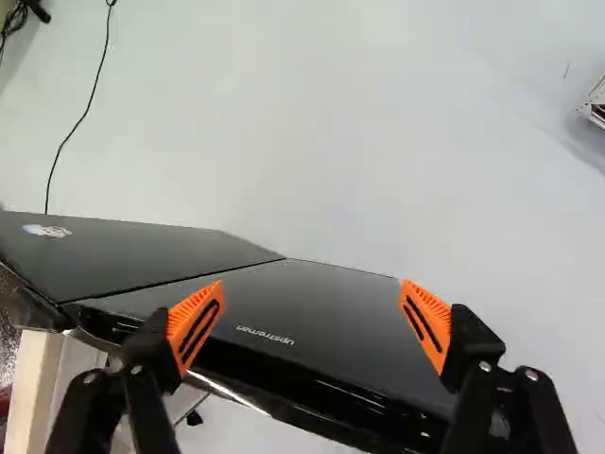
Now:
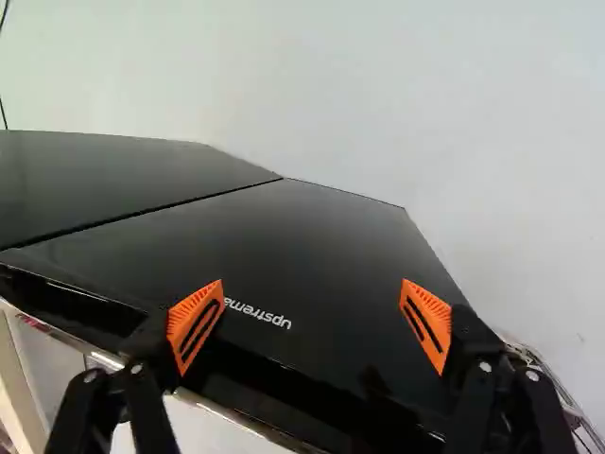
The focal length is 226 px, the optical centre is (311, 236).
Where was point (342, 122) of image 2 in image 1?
[335, 214]
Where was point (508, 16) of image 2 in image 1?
[450, 141]
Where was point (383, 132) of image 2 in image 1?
[368, 221]
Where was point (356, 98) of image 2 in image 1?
[345, 197]
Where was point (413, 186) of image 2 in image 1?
[400, 264]
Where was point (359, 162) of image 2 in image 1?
[351, 244]
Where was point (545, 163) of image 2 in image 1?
[508, 242]
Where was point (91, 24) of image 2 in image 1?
[143, 143]
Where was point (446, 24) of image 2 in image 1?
[406, 148]
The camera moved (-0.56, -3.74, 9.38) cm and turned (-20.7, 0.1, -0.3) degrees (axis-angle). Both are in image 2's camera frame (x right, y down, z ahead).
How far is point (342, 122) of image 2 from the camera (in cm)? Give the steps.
Same point in image 1: (335, 214)
Lens distortion: small
With the camera's turn undone = (335, 214) rotated by (20.7, -0.1, 0.3) degrees = (338, 125)
Disparity in x = 338 - 342 = -4 px, too small to triangulate
Estimated depth: about 79.7 cm
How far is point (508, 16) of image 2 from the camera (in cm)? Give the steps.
Same point in image 1: (450, 141)
Lens distortion: too large to triangulate
Estimated depth: about 60.8 cm
